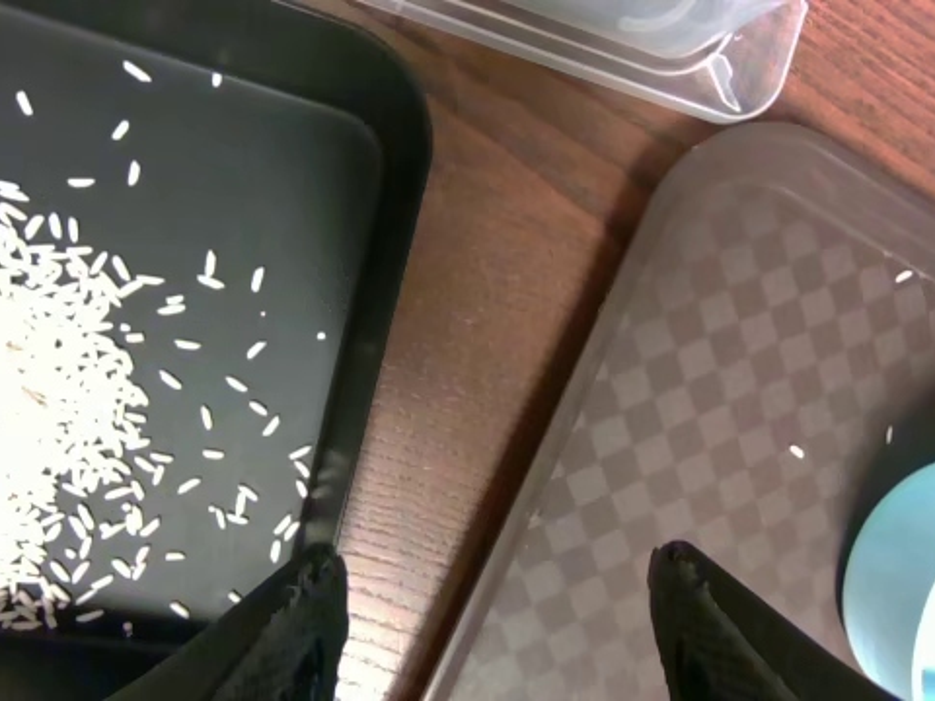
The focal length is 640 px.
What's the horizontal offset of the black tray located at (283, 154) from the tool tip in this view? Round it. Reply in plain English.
The off-center distance of the black tray located at (283, 154) from the gripper centerline is 0.06 m left.
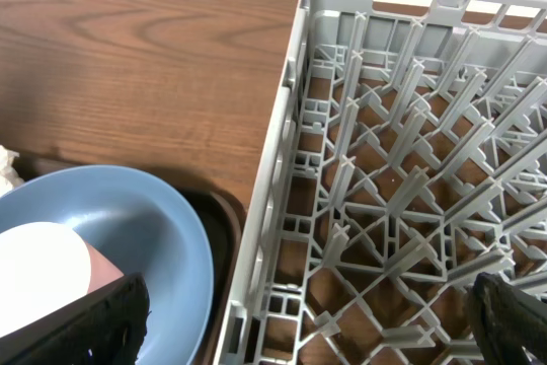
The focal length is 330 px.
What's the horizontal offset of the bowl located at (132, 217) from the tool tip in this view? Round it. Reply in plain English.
The off-center distance of the bowl located at (132, 217) from the gripper centerline is 0.15 m left.
